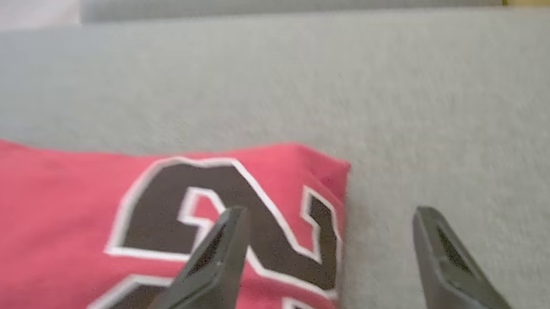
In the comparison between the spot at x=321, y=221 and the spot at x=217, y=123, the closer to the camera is the spot at x=321, y=221.
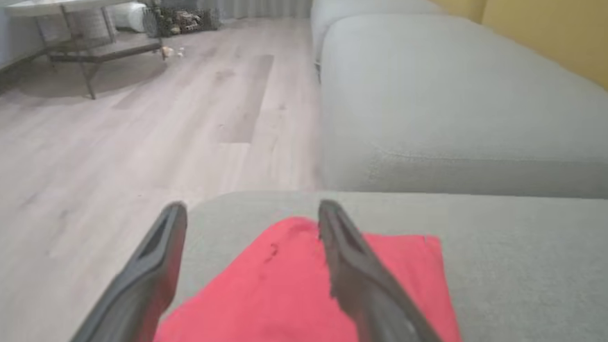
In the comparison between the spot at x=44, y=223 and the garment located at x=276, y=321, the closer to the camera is the garment located at x=276, y=321.
